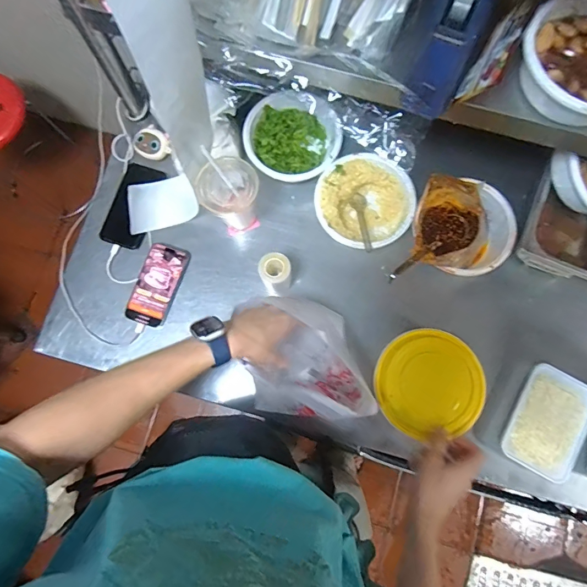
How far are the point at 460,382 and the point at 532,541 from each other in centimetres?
112.8

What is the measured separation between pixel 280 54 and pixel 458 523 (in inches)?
59.43

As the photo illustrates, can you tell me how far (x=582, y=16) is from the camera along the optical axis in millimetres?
497

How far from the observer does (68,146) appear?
1.615m

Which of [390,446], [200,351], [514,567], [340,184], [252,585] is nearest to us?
[252,585]

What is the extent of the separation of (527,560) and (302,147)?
1533 millimetres

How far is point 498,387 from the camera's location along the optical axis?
685 millimetres

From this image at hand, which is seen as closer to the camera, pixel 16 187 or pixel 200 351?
pixel 200 351

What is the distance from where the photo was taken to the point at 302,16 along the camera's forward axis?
534mm

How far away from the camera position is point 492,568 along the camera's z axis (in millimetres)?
1335

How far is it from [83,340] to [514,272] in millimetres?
766

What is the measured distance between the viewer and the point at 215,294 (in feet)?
2.356

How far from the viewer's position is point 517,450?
2.044 feet

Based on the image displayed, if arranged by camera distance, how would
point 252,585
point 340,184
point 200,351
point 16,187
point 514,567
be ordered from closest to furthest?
1. point 252,585
2. point 200,351
3. point 340,184
4. point 514,567
5. point 16,187

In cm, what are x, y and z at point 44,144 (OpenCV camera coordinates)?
(-95.4, -57.0, 157.0)

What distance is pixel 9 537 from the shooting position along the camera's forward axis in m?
0.304

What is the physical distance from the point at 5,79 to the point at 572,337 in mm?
1578

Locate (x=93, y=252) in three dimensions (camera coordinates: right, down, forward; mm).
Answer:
(-361, -74, 732)

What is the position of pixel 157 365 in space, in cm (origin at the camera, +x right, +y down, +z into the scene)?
(-15.2, 8.1, 44.7)

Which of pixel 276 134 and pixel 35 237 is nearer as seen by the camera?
pixel 276 134

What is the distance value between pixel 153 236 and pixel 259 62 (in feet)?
1.134

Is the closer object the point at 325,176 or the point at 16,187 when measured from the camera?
the point at 325,176

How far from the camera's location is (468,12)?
45.9 centimetres
